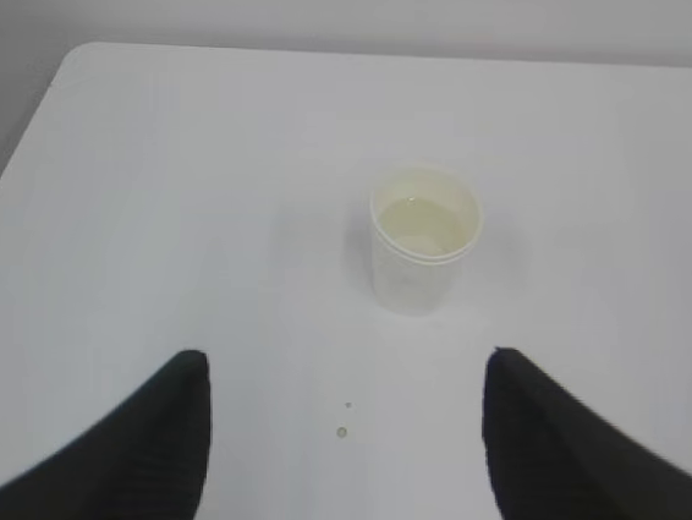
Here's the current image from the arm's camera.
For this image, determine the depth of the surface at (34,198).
Roughly 18.5 in
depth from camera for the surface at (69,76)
Roughly 22.0 in
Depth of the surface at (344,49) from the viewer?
Roughly 24.4 in
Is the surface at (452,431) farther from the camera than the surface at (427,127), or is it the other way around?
The surface at (427,127)
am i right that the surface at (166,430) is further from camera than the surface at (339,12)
No
